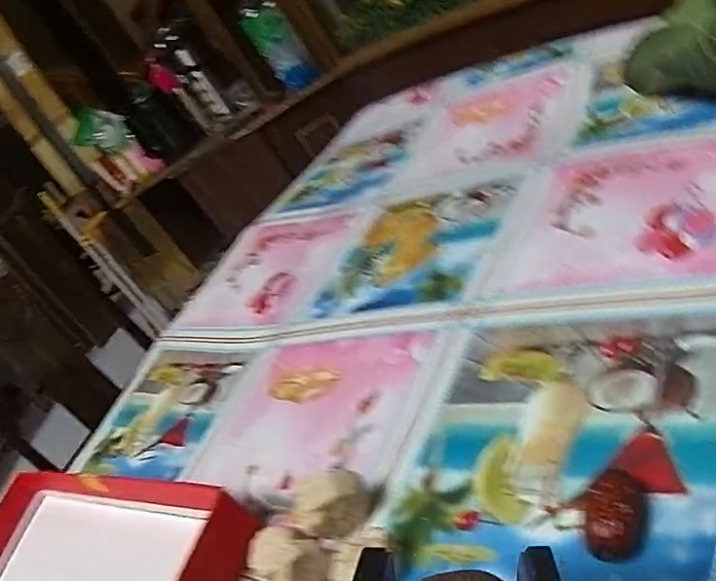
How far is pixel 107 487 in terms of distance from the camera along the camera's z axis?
317mm

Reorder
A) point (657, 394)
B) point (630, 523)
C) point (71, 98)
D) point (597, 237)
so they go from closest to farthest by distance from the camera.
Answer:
point (630, 523) → point (657, 394) → point (597, 237) → point (71, 98)

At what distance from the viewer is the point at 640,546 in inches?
5.92

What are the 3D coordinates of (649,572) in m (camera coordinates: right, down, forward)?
(0.082, 0.078, 0.142)

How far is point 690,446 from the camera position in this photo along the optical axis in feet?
0.545

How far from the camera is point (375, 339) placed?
321 millimetres

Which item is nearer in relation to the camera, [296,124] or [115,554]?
[115,554]

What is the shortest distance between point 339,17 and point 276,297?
1.243 m

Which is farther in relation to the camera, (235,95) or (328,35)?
(235,95)

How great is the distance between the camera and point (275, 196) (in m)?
1.651

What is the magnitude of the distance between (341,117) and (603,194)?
1.301 m

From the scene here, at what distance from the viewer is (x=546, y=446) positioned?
20.1 centimetres

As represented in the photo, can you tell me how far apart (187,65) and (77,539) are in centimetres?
175.7

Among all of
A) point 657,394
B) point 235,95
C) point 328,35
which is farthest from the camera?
point 235,95

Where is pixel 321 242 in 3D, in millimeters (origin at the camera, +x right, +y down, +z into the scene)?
(-29, -38, 474)

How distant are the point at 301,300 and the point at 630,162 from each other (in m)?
0.231

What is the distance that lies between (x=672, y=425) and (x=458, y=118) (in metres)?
0.399

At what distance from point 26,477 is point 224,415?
0.619 ft

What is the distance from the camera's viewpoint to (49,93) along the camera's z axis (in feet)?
6.292

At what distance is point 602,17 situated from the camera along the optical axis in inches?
41.35

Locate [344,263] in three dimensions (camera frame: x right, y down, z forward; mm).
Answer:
(-10, -19, 420)

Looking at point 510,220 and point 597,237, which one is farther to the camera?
point 510,220

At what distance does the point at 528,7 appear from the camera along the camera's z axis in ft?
3.668
